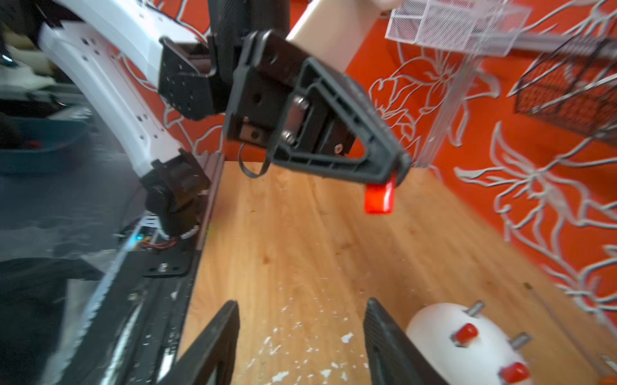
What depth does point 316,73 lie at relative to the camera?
0.15 m

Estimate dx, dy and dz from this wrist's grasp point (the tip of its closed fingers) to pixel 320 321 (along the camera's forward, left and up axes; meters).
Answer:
(0.237, -0.028, -0.142)

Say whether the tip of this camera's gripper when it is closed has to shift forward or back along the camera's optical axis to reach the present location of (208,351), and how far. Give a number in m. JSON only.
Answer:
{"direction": "back", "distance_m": 0.029}

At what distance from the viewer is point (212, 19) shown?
17.6cm

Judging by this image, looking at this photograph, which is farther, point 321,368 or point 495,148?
point 495,148

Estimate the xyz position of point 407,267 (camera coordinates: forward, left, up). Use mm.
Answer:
(437, -214, -150)

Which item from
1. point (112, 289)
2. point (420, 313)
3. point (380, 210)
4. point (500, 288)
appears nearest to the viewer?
point (380, 210)

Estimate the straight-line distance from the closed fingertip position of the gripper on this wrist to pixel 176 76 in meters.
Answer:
0.26

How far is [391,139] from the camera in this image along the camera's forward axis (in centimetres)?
12.3

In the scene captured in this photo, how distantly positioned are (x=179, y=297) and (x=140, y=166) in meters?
0.20

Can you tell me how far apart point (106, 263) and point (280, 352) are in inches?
12.52

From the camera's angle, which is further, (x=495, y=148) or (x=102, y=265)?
(x=495, y=148)

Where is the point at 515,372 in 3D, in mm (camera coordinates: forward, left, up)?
(192, -190, -153)

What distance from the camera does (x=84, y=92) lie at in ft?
0.98

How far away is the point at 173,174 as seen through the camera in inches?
13.47

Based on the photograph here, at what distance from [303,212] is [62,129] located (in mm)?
693

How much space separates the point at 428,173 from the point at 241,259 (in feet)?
2.32

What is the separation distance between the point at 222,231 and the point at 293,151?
34.4 centimetres

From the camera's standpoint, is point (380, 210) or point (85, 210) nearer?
point (380, 210)

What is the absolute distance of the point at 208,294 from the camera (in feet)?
1.13

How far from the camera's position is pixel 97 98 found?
0.967ft

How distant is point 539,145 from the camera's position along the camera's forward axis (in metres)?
0.51

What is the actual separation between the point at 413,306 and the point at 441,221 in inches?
11.22

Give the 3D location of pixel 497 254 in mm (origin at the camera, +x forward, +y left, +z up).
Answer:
(497, -452, -144)

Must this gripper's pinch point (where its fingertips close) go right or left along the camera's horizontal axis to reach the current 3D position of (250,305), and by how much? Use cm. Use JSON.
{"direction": "left", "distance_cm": 8.1}

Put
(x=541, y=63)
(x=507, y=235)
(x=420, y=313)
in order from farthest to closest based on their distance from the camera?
1. (x=507, y=235)
2. (x=541, y=63)
3. (x=420, y=313)

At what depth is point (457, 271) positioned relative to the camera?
1.457ft
